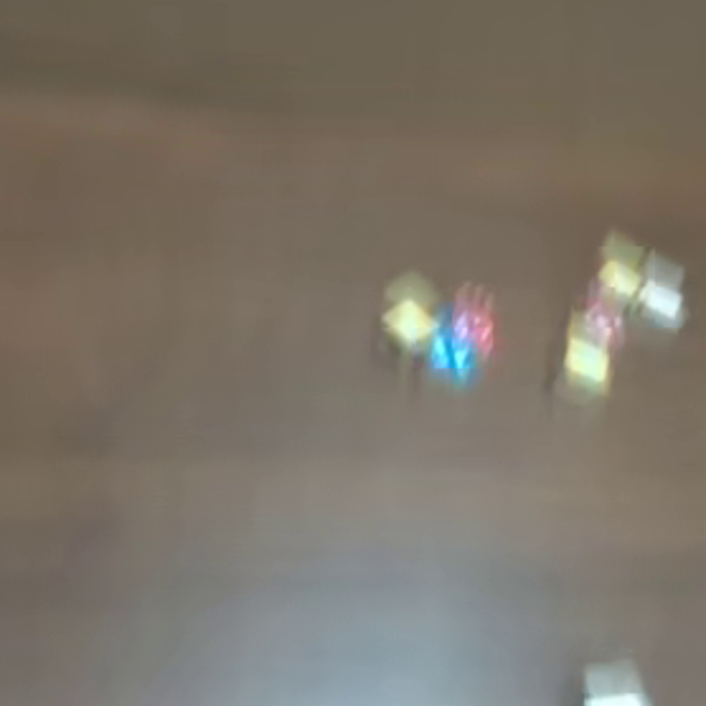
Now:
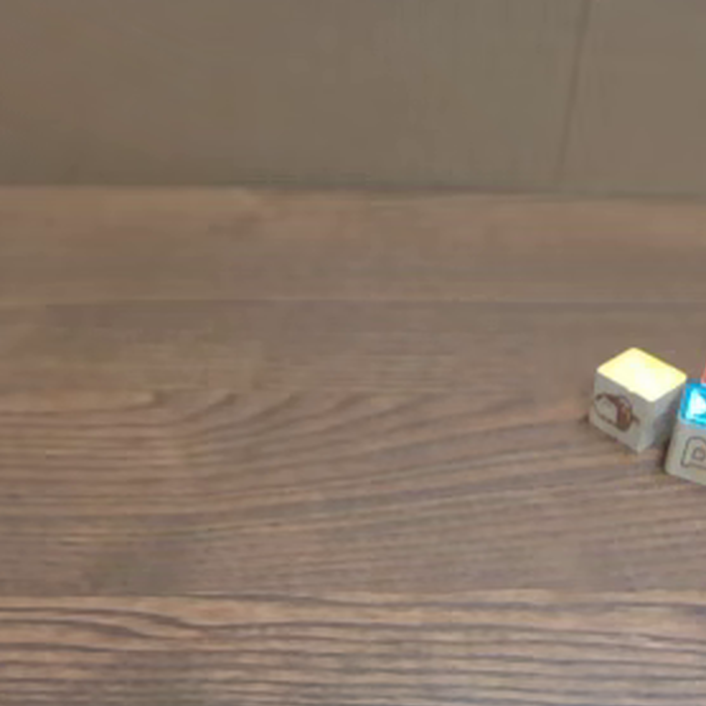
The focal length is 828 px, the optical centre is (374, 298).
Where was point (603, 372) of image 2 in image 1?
[384, 318]
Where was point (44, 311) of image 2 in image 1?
out of view
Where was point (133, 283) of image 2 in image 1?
[57, 197]
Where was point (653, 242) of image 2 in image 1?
[463, 183]
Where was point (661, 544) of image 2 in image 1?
[401, 434]
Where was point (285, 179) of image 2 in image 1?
[180, 88]
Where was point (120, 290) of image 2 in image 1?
[47, 204]
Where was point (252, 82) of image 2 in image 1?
[155, 10]
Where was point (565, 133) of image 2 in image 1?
[412, 77]
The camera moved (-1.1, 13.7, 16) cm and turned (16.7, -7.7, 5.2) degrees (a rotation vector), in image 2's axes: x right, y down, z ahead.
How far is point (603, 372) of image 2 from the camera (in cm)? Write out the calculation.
Match in image 1: (384, 318)
Lens distortion: small
With the camera's turn undone = (384, 318) rotated by (-16.7, 7.7, -5.2) degrees = (514, 564)
Disparity in y = 564 - 372 = 192 px
Pixels from centre = 564 - 298 = 266 px
Depth = (focal length × move down - pixels from centre × move ahead) / disparity = (828 × 13.7 - 266 × 16) / 192 = (11343.6 - 4256) / 192 = 7087.6 / 192 = 36.9 cm
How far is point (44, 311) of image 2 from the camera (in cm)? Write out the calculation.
Match in image 1: out of view, so can't triangulate
Estimated depth ≈ 45.3 cm
